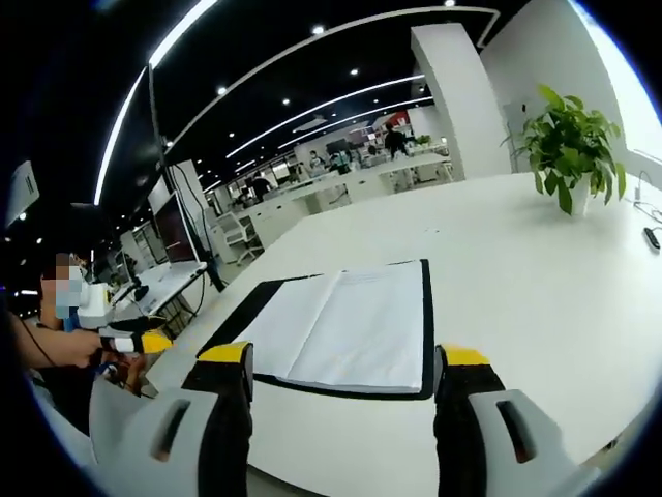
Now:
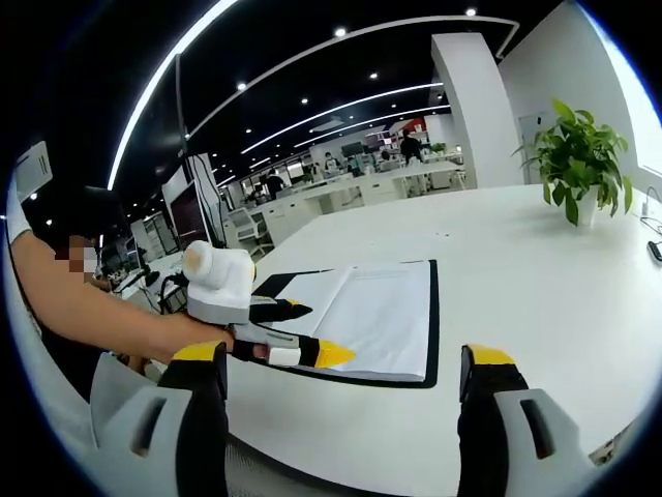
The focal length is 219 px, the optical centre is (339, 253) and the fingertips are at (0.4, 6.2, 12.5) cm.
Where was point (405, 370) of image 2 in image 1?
[400, 381]
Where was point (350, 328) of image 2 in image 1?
[341, 338]
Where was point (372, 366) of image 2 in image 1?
[366, 378]
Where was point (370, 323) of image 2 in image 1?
[363, 332]
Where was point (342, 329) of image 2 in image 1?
[334, 340]
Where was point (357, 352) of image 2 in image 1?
[350, 364]
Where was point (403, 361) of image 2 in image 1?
[399, 372]
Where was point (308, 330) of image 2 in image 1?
[298, 342]
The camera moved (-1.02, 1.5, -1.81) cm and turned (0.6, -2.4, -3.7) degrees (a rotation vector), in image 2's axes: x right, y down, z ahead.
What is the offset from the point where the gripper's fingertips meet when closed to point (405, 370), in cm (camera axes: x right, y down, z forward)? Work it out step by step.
In image 1: (400, 381)
Lens distortion: too large to triangulate
Depth ≈ 23.2 cm
Right of the camera ≈ 8.1 cm
Down from the camera ≈ 14.4 cm
From the fingertips = (right, down, depth) − fingertips = (8.1, 14.4, 23.2) − (0.4, 6.2, 12.5) = (7.7, 8.2, 10.7) cm
Is that point where the fingertips would close? no
